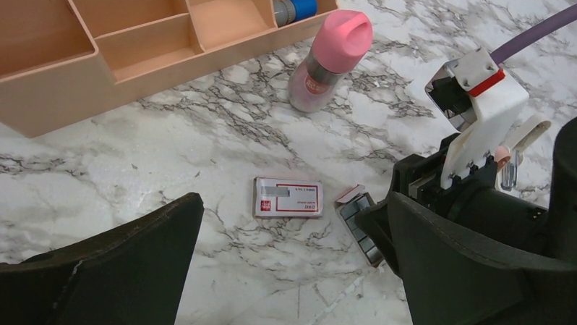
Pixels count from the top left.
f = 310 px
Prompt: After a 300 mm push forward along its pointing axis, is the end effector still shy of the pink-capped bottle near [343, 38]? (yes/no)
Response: No.

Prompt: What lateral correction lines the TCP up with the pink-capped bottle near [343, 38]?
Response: Right 3.4 cm.

